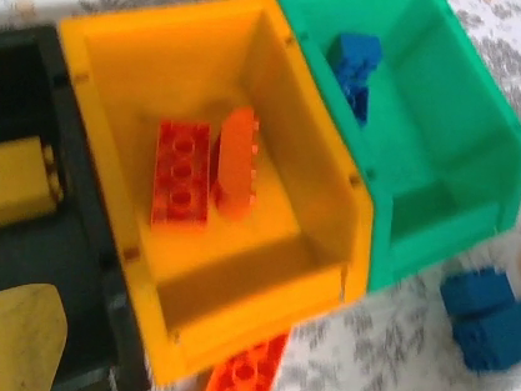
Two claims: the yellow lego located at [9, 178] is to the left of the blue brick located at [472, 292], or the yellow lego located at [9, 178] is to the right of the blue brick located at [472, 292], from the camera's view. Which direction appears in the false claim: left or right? Right
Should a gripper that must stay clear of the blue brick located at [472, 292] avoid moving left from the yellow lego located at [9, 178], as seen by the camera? No
